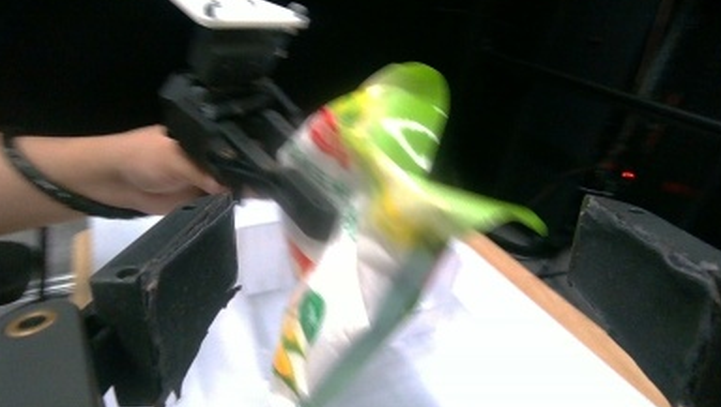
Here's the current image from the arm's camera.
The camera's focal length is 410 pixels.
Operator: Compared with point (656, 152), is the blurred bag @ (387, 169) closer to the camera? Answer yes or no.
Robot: yes
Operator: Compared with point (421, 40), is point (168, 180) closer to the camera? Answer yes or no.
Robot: yes
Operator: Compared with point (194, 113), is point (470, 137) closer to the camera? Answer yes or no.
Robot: no
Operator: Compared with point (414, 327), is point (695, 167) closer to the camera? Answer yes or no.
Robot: no
